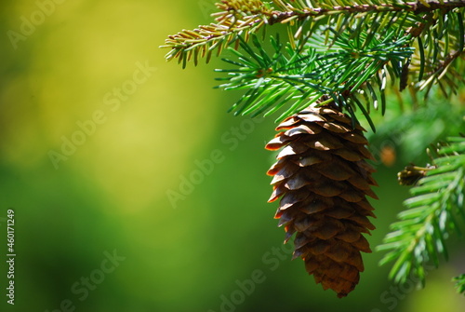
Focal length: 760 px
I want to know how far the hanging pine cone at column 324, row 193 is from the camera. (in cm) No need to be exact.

32 centimeters

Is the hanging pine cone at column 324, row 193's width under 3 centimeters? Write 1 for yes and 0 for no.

0

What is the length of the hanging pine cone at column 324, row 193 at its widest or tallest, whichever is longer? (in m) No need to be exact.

0.08 meters

